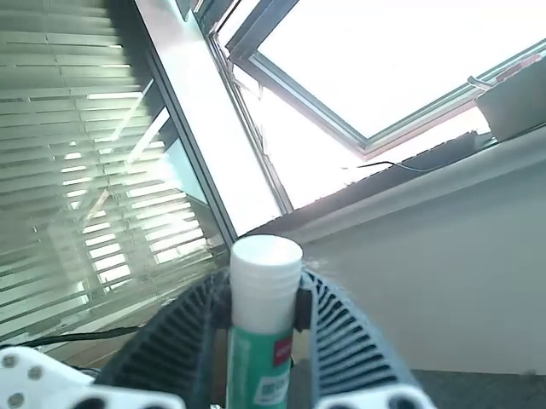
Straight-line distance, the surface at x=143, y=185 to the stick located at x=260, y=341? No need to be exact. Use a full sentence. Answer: The distance from the surface at x=143, y=185 to the stick located at x=260, y=341 is 0.84 m.
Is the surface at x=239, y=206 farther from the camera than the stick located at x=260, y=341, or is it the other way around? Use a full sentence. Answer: Of the surface at x=239, y=206 and the stick located at x=260, y=341, the more distant from the viewpoint is the surface at x=239, y=206.
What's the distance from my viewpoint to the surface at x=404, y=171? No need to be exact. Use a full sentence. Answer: The distance from the camera to the surface at x=404, y=171 is 0.49 m.
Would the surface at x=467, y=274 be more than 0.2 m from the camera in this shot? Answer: yep
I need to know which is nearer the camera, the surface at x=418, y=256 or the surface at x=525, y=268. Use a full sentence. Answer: Between the surface at x=525, y=268 and the surface at x=418, y=256, the nearer to the camera turns out to be the surface at x=525, y=268.
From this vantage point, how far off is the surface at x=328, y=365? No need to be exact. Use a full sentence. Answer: From the viewpoint of this photo, the surface at x=328, y=365 is 0.09 m away.
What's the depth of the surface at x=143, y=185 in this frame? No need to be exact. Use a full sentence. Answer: The range from the camera to the surface at x=143, y=185 is 0.89 m.
